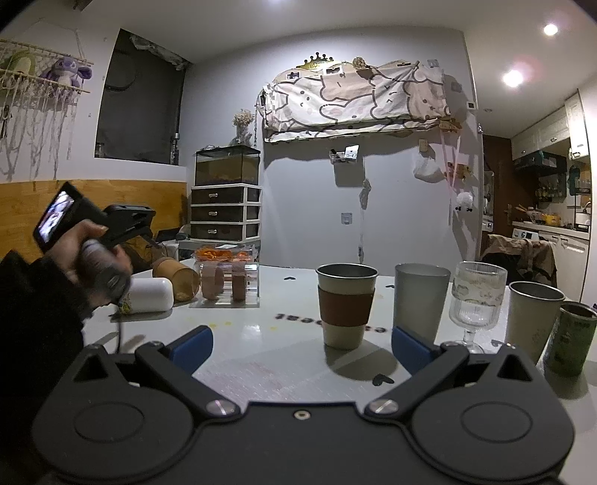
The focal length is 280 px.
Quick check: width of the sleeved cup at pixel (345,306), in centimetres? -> 6.7
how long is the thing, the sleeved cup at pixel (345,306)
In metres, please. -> 0.124
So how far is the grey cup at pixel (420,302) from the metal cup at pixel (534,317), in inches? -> 5.8
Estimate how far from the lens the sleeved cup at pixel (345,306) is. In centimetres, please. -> 33.6
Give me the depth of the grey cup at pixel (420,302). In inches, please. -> 12.3
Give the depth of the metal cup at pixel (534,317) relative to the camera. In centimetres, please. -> 23.2
